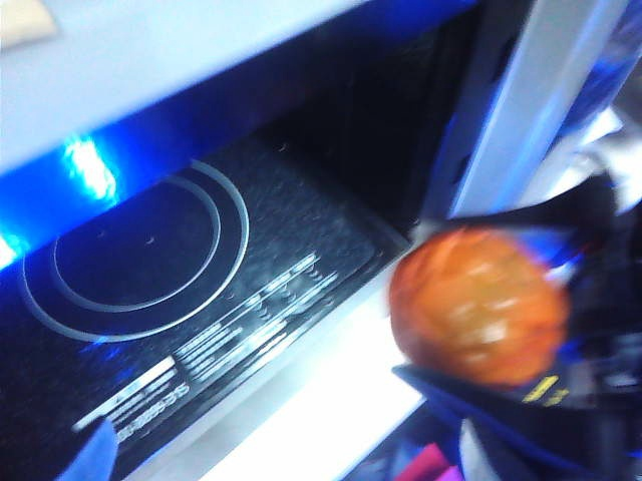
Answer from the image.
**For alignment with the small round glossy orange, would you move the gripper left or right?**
Looks like right.

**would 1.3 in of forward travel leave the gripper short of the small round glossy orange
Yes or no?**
Yes

